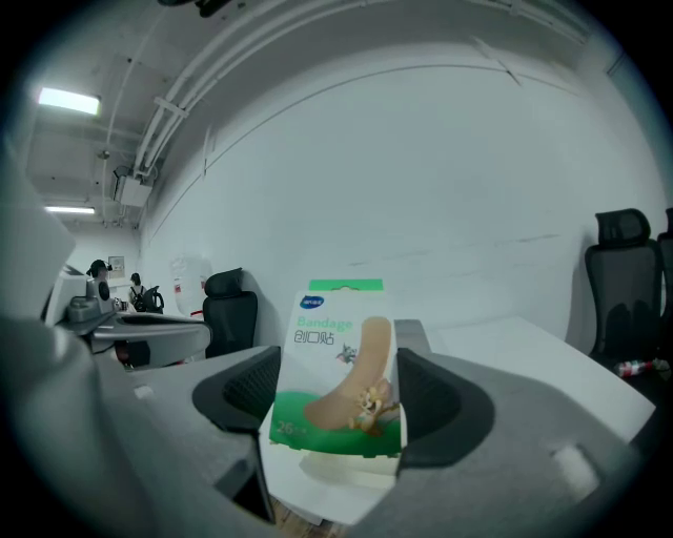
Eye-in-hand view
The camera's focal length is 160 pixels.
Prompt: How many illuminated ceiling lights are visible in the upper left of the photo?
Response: There are two illuminated ceiling lights.

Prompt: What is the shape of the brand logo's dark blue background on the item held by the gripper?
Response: Roughly oval.

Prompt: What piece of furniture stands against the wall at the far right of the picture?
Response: It is a black office chair with a headrest.

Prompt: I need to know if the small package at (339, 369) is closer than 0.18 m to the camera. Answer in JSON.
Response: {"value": true}

